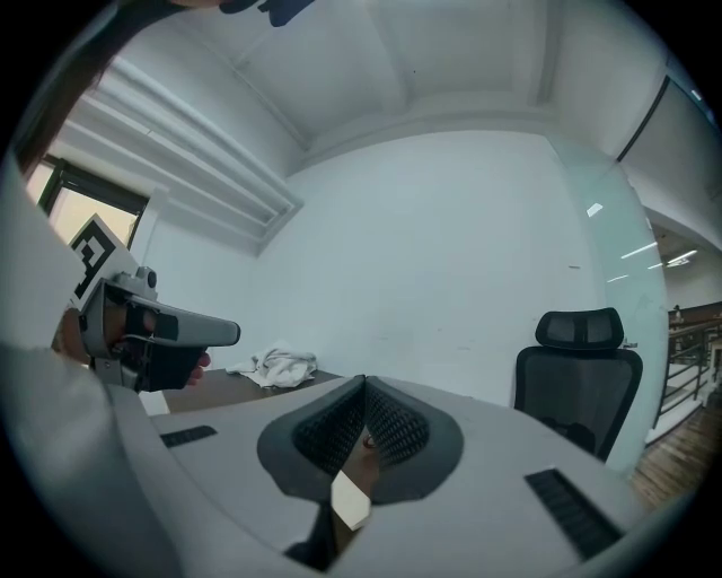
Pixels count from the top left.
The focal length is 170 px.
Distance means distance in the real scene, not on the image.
Question: What's the distance between pixel (228, 355) and pixel (282, 190)? A rough figure will do.
Answer: about 1.5 m

Question: What's the distance between pixel (459, 368) and pixel (319, 226)? A rough figure will do.
Answer: about 1.4 m

Question: What's the distance between pixel (276, 314) and pixel (287, 283)? A rough figure will do.
Answer: about 0.3 m

Question: Quick one: depth of pixel (282, 190)? A rough figure will do.
Answer: about 1.2 m

Question: How far is pixel (459, 368) from where the picture was taken? A rough figure will do.
Answer: about 0.8 m

Question: Find the depth of pixel (228, 355). A rough figure will do.
Answer: about 1.3 m

